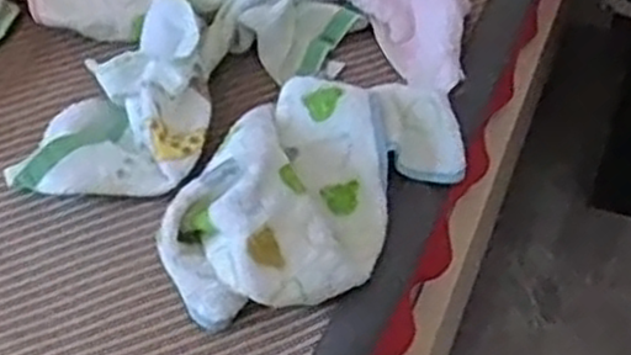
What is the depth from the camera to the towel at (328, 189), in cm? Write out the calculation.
Edge pixels: (414, 87), (195, 324)
Real span across the line of sight ≈ 23.4 cm
Apparent span = √((414 - 195)² + (324 - 87)²) = 323 px
Focal length ≈ 900 px
Depth = focal length · real span / apparent span = 900 · 23.4 / 323 = 65.2 cm
